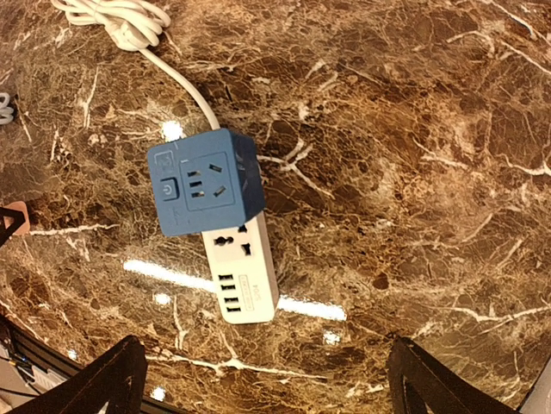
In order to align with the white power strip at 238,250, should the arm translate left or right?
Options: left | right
left
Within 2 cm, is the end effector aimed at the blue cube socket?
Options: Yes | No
No
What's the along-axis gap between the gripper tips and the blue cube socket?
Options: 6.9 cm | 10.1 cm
10.1 cm
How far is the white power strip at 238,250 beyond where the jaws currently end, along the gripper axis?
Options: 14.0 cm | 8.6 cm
14.0 cm
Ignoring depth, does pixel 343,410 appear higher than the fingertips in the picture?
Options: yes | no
no
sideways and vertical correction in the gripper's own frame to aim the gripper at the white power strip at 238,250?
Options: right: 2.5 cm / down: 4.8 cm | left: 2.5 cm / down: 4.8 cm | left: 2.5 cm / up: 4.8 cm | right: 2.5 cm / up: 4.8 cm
left: 2.5 cm / down: 4.8 cm
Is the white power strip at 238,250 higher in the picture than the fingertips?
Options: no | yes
yes
